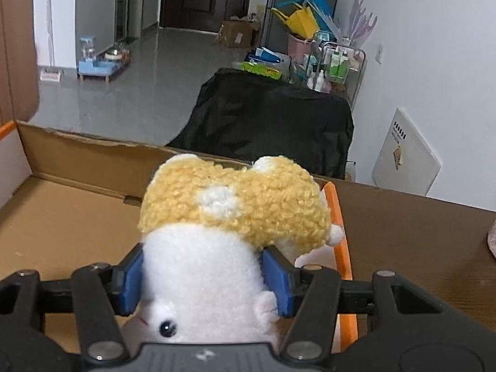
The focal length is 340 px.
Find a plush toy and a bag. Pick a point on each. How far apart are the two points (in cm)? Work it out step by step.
Plush toy: at (206, 216), depth ~ 13.2 cm
Bag: at (244, 115), depth ~ 106.6 cm
Offset in the image plane ~ 23.1 cm
Depth offset = 106.6 - 13.2 = 93.4 cm
Distance = sqrt(offset in the image plane**2 + depth offset**2) = sqrt(23.1**2 + 93.4**2) = 96.2 cm
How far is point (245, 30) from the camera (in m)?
3.730
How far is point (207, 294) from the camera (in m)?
0.105
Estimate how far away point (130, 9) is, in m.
3.354
